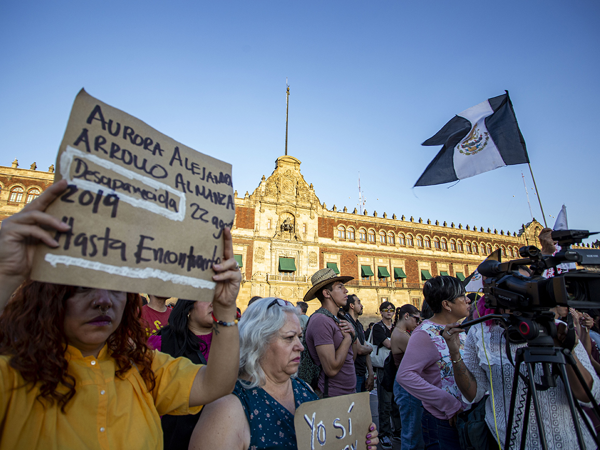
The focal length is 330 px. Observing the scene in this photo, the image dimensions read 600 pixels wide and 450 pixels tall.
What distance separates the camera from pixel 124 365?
4.58 feet

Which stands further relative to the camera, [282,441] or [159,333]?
[159,333]

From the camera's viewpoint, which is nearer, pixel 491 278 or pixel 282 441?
pixel 282 441

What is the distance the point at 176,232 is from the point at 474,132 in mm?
5391

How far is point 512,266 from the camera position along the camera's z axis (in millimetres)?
2107

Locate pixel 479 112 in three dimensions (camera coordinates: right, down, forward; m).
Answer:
(2.92, -1.83, 5.38)

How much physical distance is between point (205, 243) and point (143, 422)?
0.75 m

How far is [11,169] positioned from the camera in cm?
2203

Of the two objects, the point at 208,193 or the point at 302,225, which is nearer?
the point at 208,193

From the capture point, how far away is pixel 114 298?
138cm

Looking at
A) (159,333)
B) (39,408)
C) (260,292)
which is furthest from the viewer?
(260,292)

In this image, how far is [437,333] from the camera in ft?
9.98

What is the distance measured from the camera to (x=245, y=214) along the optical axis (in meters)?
24.2

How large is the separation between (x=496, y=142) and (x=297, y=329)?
4559 millimetres

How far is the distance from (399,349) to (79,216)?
388cm

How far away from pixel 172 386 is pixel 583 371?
242 cm

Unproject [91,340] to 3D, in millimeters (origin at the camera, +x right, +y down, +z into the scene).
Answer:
(-809, 447, 1291)

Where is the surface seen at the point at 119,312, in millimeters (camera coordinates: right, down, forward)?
(-754, 367, 1394)

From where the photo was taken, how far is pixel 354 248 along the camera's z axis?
27.0 meters

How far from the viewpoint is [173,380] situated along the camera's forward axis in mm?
1491

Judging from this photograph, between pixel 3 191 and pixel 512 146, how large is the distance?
27991mm

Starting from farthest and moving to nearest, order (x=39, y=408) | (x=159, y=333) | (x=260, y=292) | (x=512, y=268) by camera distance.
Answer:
(x=260, y=292) → (x=159, y=333) → (x=512, y=268) → (x=39, y=408)

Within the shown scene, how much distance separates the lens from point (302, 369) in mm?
3488
